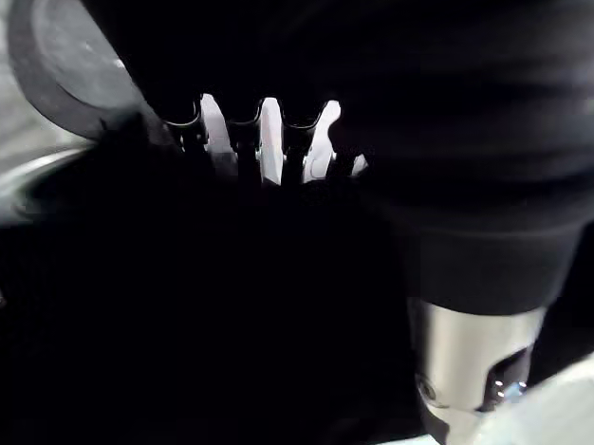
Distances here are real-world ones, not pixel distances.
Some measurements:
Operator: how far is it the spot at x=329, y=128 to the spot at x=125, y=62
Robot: 0.055 metres
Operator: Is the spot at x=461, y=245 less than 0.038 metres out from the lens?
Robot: nope
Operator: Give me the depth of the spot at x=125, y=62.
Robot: 0.074 metres
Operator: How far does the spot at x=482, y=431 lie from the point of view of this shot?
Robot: 0.079 metres
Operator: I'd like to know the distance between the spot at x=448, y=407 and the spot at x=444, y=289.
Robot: 0.040 metres
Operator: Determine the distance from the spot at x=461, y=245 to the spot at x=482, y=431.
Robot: 0.062 metres
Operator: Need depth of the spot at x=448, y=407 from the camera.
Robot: 0.079 metres
